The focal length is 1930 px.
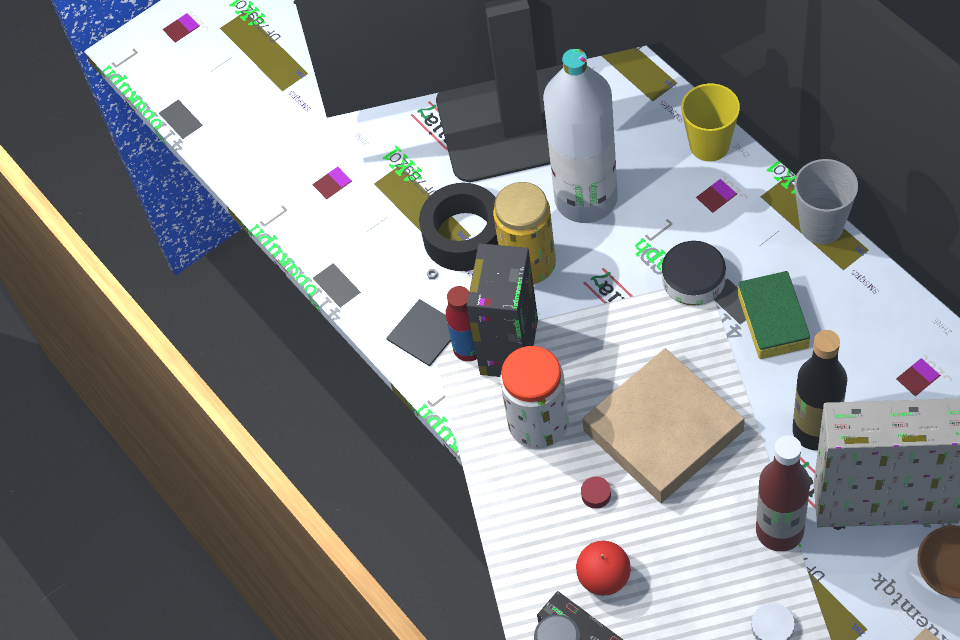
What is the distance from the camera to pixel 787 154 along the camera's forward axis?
9.813 ft

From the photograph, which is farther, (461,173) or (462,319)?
(461,173)

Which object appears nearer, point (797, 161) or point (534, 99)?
point (534, 99)

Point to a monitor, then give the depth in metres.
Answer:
(472,51), 2.595 metres

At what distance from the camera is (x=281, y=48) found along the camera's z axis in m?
2.865

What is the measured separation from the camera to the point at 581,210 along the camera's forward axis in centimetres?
263.5

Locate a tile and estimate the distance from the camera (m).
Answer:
(422,333), 2.591 m

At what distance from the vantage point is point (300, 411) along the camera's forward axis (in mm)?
3281

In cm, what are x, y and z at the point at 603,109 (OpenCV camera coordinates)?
(15.7, -26.8, 246.4)

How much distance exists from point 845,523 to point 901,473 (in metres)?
0.150

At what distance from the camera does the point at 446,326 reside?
2.592 m

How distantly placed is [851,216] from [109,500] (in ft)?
4.275

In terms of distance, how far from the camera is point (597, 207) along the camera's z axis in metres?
2.633

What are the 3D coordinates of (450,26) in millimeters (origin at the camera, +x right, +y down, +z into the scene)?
(-39, -386, 2542)

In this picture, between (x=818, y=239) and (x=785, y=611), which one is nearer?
(x=785, y=611)

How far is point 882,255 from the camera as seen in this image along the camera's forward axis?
2591mm

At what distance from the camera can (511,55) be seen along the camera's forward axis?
257.7cm

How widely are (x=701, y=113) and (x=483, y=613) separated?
0.896 meters

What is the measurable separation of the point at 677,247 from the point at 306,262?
20.14 inches
